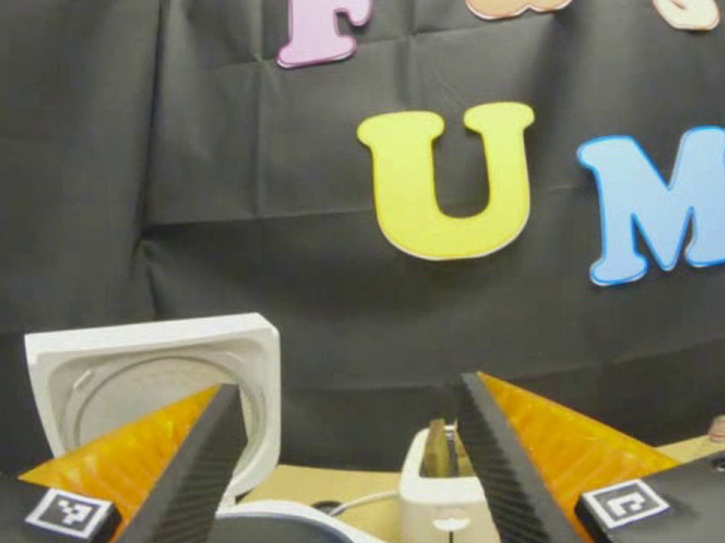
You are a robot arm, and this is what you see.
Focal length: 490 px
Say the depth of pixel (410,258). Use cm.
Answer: That's 88.6 centimetres.
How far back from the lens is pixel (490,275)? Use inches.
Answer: It's about 33.6 inches away.
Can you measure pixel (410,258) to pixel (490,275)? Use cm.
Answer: roughly 15.1 centimetres
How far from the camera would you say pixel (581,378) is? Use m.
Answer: Pixel (581,378) sits about 0.812 metres away.
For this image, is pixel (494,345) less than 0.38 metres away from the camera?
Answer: no
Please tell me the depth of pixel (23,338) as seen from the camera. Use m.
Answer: It's about 0.713 metres away.
